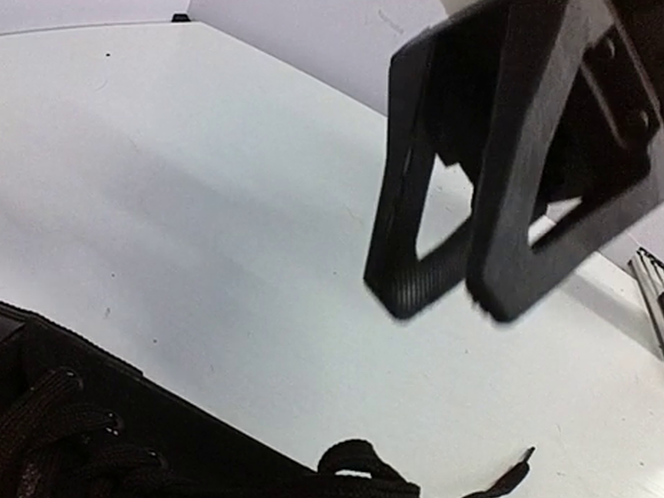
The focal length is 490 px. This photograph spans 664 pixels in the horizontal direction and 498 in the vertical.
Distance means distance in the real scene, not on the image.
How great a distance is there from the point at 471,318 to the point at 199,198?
0.189m

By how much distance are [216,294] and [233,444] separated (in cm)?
10.6

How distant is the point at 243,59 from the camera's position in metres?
0.566

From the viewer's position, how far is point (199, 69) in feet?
1.549

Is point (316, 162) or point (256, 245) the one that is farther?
point (316, 162)

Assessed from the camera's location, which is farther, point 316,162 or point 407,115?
point 316,162

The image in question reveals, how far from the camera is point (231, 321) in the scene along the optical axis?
21.9 cm

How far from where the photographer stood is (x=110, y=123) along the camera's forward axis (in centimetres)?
31.4

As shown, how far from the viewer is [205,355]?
0.647ft

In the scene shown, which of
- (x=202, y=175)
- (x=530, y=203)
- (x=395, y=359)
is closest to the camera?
(x=530, y=203)

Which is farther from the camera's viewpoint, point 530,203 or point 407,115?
point 407,115

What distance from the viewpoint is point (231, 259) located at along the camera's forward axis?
10.02 inches

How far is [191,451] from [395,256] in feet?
0.254

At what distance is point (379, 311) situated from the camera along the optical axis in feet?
0.895

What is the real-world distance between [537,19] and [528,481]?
8.25 inches

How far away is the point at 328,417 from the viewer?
0.650 ft

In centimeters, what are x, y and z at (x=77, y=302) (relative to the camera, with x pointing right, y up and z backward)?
(-10.8, -2.3, -18.7)

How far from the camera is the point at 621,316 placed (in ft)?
1.408

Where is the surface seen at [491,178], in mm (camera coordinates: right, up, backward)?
(29, 13, -86)

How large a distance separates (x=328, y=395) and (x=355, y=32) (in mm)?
534

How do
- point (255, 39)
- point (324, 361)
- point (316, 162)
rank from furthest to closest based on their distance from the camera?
point (255, 39)
point (316, 162)
point (324, 361)

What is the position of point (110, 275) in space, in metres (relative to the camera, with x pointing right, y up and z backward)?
(-0.101, -0.012, -0.208)

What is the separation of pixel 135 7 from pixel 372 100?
1.159 feet
